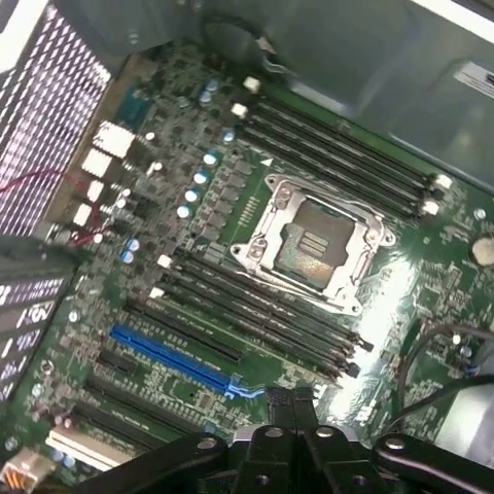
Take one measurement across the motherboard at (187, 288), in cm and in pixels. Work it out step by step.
Real size ≈ 25.0 cm
Edge pixels: (70, 236), (394, 381)
Size in the image = sqrt((394 - 70)^2 + (381 - 236)^2) = 355 px
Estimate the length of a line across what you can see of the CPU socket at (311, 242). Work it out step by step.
Real size ≈ 8.5 cm
Edge pixels: (259, 220), (369, 268)
Size in the image = sqrt((369 - 259)^2 + (268 - 220)^2) = 120 px
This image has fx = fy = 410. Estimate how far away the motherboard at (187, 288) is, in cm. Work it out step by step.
Depth = focal length * real size / size in the image = 410 * 25.0 / 355 = 28.9 cm
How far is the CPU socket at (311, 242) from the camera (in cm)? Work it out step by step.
Depth = focal length * real size / size in the image = 410 * 8.5 / 120 = 29.0 cm
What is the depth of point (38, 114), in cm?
20.3
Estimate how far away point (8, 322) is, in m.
0.23
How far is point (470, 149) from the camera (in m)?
0.25
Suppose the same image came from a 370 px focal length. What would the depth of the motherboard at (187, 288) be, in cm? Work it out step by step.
Depth = focal length * real size / size in the image = 370 * 25.0 / 355 = 26.1 cm
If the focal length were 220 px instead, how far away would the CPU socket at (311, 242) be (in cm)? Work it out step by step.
Depth = focal length * real size / size in the image = 220 * 8.5 / 120 = 15.6 cm
